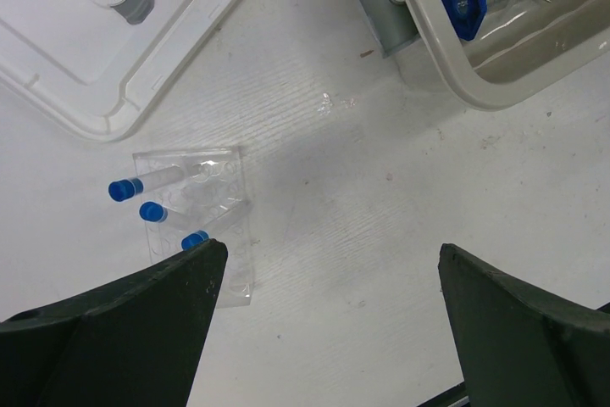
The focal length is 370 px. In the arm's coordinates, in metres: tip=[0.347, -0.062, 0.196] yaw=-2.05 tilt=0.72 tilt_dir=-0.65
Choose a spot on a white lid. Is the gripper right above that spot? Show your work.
White lid: pixel (86, 64)
Going straight down, the gripper lands at: (310, 191)
Gap right in the image ≈ -0.175 m
Gap up in the image ≈ 0.105 m
Image right, in the arm's axes = (cos(yaw), sin(yaw)) = (cos(-2.05), sin(-2.05)) = (-0.461, -0.887)
Image up, in the arm's axes = (-sin(yaw), cos(yaw)) = (0.887, -0.461)
Move = gap right × image right + gap up × image up = -0.175 × (-0.461, -0.887) + 0.105 × (0.887, -0.461) = (0.174, 0.107) m
Target = tip + move = (0.347, -0.062) + (0.174, 0.107) = (0.521, 0.045) m
Length of the move = √(0.174² + 0.107²) = 0.204 m
Lined up (within 0.02 m)? 0.204 ≥ 0.02, so no
